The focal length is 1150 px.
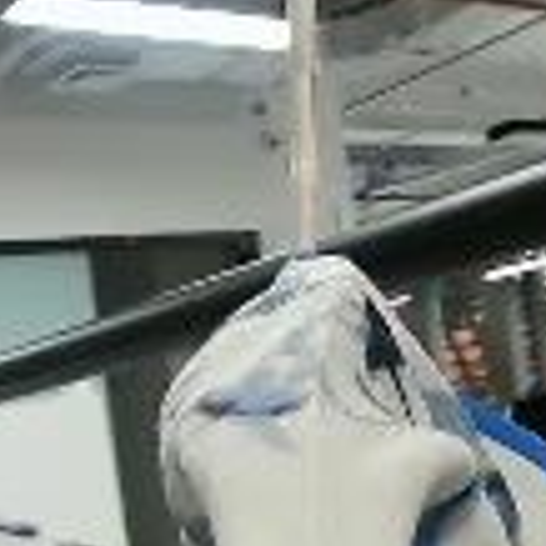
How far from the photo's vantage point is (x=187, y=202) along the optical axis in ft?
15.402

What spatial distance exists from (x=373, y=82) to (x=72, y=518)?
239.9cm

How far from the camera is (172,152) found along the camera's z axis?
15.490 feet

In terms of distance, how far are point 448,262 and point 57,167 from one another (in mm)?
4120

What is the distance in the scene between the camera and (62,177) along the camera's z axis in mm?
4463

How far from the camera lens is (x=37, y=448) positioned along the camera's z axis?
13.592 feet

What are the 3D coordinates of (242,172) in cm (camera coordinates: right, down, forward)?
(-12.3, -41.0, 485.9)

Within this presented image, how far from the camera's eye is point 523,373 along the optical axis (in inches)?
185.34

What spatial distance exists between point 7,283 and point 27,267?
3.86 inches

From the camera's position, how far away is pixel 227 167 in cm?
482.7

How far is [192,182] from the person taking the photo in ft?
15.527

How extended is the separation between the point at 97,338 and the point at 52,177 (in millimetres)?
3914

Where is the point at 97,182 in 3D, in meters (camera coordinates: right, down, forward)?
(-0.673, -0.342, 4.525)

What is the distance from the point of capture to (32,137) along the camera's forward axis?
4.445 meters

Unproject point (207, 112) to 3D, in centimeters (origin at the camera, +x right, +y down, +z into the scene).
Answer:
(-26.5, -65.0, 484.5)

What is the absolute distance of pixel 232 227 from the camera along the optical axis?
15.642 ft

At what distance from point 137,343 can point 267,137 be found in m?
4.413

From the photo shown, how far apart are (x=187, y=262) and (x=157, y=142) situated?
0.489 metres
